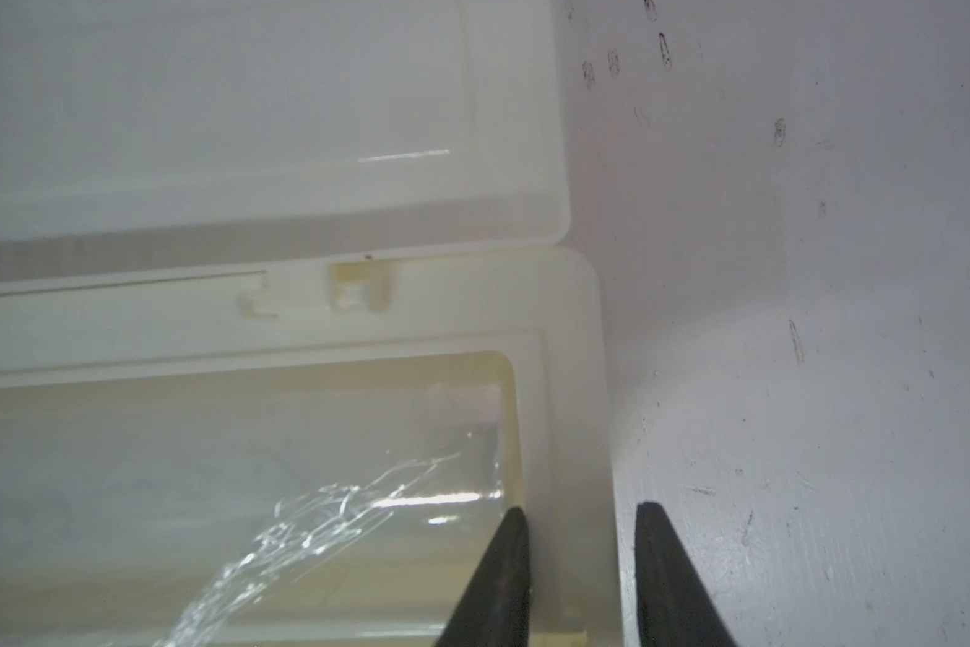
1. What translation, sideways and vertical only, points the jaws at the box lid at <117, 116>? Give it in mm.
left 117 mm, up 76 mm
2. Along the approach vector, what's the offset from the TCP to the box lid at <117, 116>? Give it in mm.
roughly 53 mm
